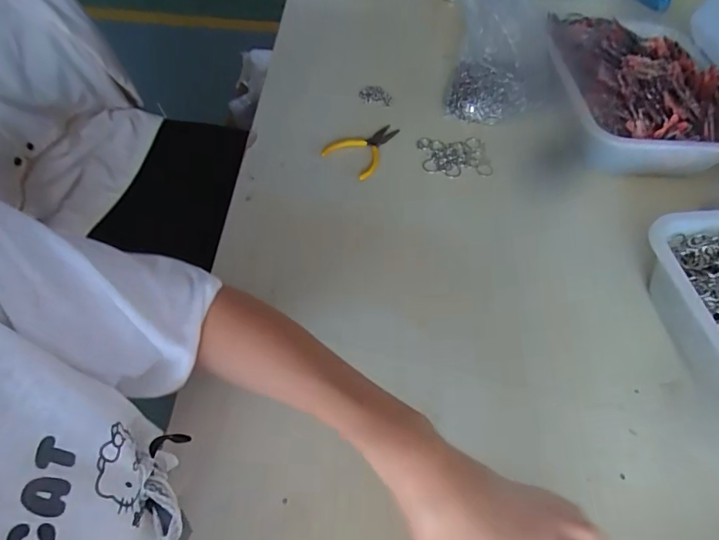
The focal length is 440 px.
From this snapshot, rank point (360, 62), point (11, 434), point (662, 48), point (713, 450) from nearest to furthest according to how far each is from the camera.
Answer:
point (11, 434) < point (713, 450) < point (662, 48) < point (360, 62)

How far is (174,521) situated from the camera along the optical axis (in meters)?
0.27

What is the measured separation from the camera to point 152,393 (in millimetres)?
334

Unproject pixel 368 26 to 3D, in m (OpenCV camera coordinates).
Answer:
(0.018, -0.456, 0.816)

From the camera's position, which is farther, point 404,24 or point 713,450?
point 404,24

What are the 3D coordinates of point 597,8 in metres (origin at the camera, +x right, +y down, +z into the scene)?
(0.506, -0.554, 0.909)

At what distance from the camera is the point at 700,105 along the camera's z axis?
0.55 m

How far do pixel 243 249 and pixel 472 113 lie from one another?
386 millimetres

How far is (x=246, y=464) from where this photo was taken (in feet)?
1.17

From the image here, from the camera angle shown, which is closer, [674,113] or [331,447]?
[331,447]

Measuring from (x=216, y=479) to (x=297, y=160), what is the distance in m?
0.40

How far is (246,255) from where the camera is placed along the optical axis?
582 mm

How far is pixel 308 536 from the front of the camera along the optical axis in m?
0.35

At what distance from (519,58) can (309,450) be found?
0.63 meters

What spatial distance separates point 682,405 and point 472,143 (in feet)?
1.32

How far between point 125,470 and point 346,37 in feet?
2.81

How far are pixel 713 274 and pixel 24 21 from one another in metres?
1.20

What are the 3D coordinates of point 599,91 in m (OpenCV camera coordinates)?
(0.323, -0.239, 0.574)

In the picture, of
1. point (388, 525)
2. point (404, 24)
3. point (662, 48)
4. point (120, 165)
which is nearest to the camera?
point (388, 525)

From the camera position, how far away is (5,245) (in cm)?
22.1

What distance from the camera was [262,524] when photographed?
348 millimetres

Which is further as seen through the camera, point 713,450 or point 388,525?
point 713,450

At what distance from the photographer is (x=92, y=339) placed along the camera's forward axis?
10.12 inches
